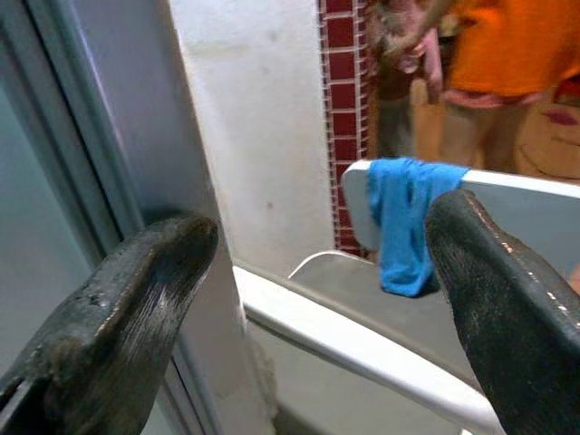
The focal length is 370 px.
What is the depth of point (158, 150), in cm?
9.3
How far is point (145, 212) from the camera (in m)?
0.09
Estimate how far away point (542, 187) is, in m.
0.50
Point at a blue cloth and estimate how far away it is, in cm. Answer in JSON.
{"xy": [408, 222], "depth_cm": 58.4}
